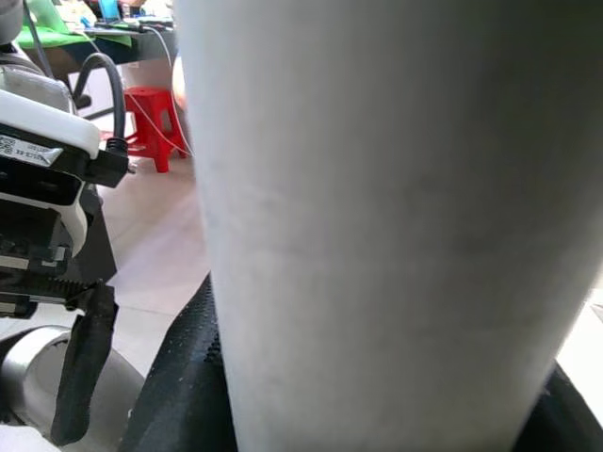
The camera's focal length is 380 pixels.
Find out if the point at [401, 167] is farther than 2 centimetres from the camera
Reply YES or NO. -> YES
the depth at the leg @ [377, 216]? Reply in plain English. -> 4.6 centimetres, roughly.
Assess if the point at [244, 48] is at a larger distance from the camera than the point at [189, 349]. Reply YES or NO. -> NO
I want to know how far the point at [100, 153] is from the camera. Reply in plain English. -> Maybe 15.6 centimetres.
From this vantage point, how far off is the point at [233, 261]? Reply in plain English. -> The camera is 5.5 centimetres from the point at [233, 261].
Let me know whether the point at [276, 111] is farther from the camera than 3 centimetres. Reply YES or NO. -> YES
